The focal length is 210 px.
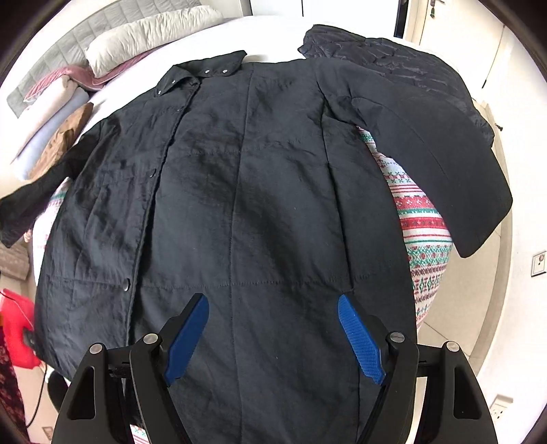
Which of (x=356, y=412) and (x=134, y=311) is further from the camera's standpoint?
(x=134, y=311)

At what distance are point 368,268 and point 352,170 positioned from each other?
107 mm

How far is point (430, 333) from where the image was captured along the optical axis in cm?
55.9

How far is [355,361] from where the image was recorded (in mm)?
134

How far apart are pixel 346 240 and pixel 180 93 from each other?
0.448m

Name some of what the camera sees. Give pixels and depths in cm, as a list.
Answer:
- patterned blanket (424, 219): 19.8 cm

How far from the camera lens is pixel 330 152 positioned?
222mm

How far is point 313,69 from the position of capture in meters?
0.303

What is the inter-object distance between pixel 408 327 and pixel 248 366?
13.3cm

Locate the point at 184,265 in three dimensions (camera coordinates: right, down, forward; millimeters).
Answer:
(-95, 26, 207)

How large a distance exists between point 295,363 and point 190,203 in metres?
0.203

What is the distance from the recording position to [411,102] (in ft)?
0.692

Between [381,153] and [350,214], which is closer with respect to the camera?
[350,214]

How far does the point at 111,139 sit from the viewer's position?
317 millimetres

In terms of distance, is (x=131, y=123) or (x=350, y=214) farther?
(x=131, y=123)

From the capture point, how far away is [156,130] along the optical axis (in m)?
0.302

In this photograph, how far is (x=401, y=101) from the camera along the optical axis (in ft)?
0.706

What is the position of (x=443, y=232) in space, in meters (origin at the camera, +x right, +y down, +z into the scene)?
(0.204, -0.010, 0.196)
